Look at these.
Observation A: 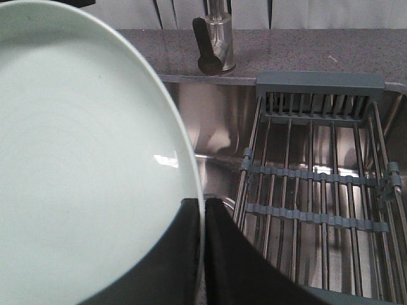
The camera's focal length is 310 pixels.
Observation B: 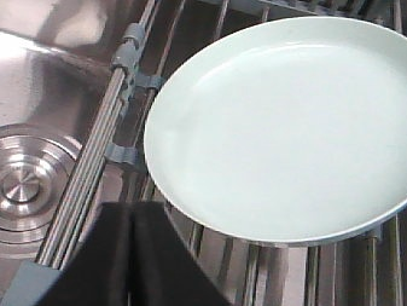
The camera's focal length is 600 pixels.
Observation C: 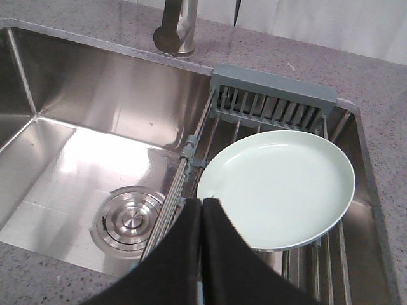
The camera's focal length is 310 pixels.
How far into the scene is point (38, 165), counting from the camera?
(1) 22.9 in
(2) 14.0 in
1
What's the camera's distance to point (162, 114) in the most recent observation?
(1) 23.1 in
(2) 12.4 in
1
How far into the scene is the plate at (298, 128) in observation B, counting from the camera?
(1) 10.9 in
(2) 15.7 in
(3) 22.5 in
2
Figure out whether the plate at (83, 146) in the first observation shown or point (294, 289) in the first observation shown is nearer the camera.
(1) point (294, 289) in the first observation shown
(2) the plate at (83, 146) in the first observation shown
1
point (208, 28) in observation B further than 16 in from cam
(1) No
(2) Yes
2
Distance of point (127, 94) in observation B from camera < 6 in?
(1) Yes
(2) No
2
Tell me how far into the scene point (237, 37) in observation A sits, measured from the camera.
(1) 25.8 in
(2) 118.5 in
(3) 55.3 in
1
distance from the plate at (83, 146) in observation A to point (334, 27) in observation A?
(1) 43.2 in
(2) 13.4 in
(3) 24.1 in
3
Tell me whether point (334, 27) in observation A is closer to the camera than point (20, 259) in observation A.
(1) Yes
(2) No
2
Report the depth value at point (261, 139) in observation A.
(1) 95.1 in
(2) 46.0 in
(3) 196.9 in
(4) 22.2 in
4
